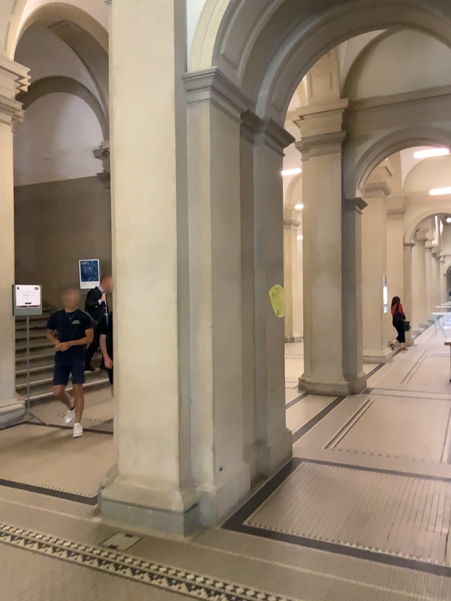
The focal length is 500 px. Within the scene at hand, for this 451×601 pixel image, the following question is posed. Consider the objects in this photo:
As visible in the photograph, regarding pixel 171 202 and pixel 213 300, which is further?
pixel 213 300

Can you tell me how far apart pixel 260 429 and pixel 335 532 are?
133 centimetres

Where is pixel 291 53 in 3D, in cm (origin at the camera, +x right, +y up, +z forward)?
(60, 217, 452)

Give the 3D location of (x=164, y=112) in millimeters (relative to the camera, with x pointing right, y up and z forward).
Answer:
(-424, 1279, 3520)

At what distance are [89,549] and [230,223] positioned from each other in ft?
8.12

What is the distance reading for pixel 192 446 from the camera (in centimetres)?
361

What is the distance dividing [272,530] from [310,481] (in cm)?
100

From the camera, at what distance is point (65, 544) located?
3.24 m

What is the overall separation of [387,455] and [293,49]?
3.92 m

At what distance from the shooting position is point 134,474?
3627mm

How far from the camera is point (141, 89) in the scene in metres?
3.62

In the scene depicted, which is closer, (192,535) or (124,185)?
(192,535)

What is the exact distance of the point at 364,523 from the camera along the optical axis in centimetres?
350

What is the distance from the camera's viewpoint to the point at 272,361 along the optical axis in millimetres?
4691

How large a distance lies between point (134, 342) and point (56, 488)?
1597mm

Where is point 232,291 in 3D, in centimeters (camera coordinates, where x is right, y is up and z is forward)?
(6, 2, 390)

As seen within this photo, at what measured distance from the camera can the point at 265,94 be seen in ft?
14.7

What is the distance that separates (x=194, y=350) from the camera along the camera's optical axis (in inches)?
142

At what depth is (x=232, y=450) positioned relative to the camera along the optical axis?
3.86 metres

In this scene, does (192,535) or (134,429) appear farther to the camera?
(134,429)

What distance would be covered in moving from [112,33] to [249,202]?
5.48 feet
